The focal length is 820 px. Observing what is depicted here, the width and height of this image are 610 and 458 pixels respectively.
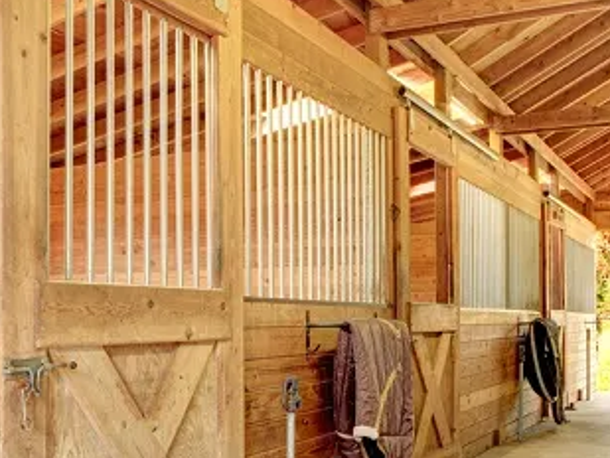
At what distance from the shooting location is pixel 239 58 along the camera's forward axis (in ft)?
9.66

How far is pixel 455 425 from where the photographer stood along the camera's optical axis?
17.0ft

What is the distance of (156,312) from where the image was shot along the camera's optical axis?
240 cm

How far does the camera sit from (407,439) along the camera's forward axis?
356 centimetres

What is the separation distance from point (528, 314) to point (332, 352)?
409 centimetres

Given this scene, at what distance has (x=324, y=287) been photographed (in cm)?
374

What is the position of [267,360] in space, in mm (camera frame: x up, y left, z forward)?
(-497, 143, 3074)

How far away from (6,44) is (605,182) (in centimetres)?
1014

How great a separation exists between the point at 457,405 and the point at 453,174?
1.45 m

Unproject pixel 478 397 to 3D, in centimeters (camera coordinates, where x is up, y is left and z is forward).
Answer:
(-119, -120, 585)

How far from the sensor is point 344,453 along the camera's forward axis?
338 centimetres

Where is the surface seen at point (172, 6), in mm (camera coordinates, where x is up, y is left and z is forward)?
(687, 415, 2581)

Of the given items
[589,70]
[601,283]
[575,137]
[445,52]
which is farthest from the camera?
[601,283]

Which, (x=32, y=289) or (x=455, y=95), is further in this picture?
(x=455, y=95)

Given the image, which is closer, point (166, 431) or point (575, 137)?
point (166, 431)

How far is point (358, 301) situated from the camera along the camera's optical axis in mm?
3988

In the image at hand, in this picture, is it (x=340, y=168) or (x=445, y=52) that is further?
(x=445, y=52)

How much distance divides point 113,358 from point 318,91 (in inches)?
69.3

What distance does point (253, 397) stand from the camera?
9.70 feet

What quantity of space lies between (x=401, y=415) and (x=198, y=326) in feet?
4.37

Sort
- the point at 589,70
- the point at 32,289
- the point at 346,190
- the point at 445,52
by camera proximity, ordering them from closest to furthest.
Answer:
the point at 32,289 → the point at 346,190 → the point at 445,52 → the point at 589,70

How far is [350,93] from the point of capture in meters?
3.95

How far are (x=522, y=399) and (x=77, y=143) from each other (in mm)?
4148
